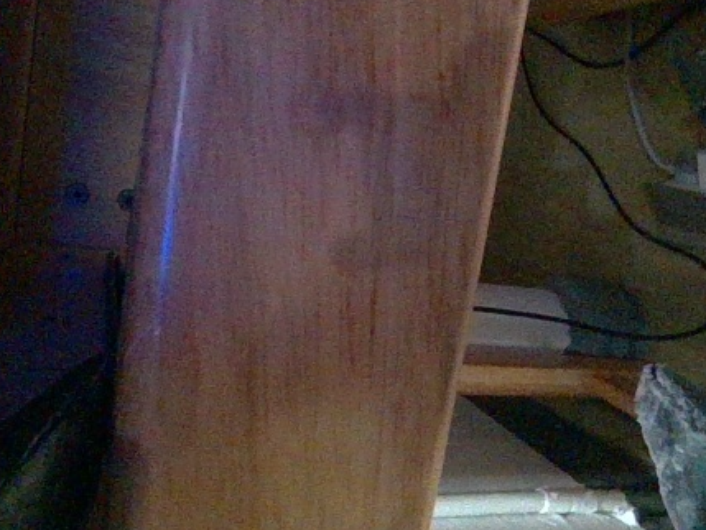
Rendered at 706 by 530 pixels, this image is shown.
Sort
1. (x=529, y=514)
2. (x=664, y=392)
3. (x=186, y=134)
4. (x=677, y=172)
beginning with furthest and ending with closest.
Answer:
1. (x=677, y=172)
2. (x=529, y=514)
3. (x=664, y=392)
4. (x=186, y=134)

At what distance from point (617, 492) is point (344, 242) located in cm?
71.2

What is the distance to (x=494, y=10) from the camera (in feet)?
0.275

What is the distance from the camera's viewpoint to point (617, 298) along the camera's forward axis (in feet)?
2.766

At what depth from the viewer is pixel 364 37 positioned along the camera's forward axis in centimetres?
8.0

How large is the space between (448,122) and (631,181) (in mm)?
843

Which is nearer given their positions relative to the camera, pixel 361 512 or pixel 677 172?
pixel 361 512

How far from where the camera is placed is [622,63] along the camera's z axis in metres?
0.874

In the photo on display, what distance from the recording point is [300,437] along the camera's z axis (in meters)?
0.088

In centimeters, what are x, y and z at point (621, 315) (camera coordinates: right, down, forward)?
(32.8, 6.1, 82.4)

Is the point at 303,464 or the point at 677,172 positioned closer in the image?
the point at 303,464

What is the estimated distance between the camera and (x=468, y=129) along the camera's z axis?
0.282 feet

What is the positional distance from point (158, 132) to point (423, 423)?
5.3 centimetres

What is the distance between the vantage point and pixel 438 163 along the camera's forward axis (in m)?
0.086

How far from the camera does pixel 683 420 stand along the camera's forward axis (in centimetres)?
9.3

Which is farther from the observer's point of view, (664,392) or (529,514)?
(529,514)

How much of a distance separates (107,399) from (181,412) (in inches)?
0.69

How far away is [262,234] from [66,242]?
279 mm

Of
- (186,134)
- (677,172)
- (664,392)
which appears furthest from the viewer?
(677,172)

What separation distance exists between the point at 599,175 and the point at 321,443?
895 millimetres

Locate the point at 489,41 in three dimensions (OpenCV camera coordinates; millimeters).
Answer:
(18, -29, 85)

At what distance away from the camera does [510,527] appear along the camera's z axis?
2.086 ft

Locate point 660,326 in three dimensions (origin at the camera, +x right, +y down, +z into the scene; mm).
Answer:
(367, 73, 804)
